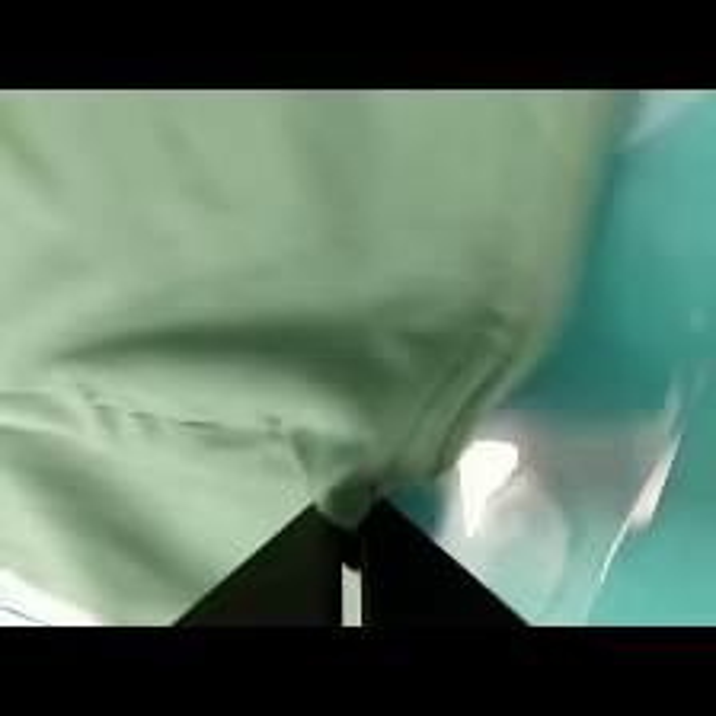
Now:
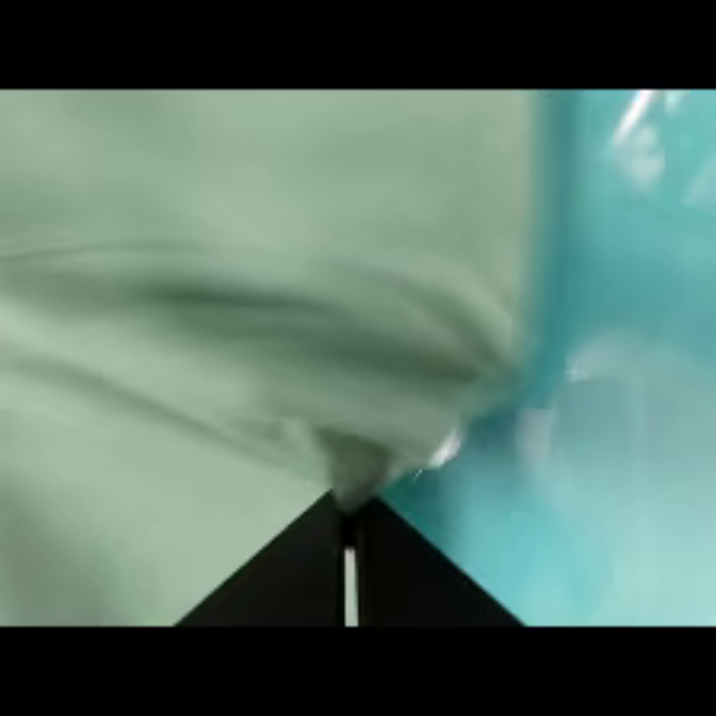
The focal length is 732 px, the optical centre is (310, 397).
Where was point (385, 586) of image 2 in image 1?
on the gripper
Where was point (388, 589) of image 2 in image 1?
on the gripper
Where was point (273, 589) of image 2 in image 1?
on the gripper
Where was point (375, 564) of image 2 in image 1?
on the gripper
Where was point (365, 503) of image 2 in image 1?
on the gripper
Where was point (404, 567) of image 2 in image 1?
on the gripper
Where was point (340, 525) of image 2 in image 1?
on the gripper
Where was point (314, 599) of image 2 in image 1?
on the gripper
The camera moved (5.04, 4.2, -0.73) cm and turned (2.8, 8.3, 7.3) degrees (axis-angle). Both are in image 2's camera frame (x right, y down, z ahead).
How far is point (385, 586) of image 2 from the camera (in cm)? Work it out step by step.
In image 1: it moves with the camera, so can't triangulate
Estimated depth ≈ 12.0 cm
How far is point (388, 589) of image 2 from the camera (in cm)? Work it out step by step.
In image 1: it moves with the camera, so can't triangulate
Estimated depth ≈ 11.8 cm
